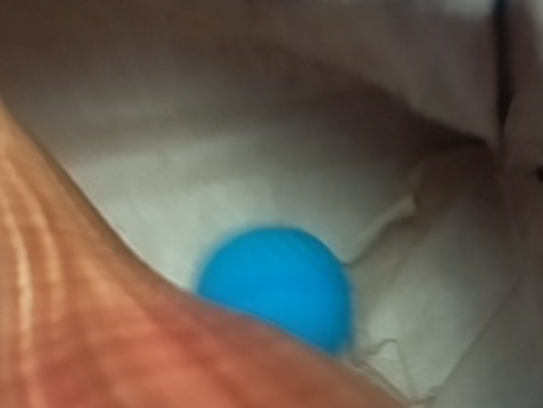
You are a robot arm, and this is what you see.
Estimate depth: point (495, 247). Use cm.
Point (495, 247) sits about 18 cm away.

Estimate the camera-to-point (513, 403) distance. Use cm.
Point (513, 403) sits about 17 cm away.

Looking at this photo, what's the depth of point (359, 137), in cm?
The depth is 19 cm.

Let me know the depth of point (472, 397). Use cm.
Roughly 17 cm from the viewpoint.

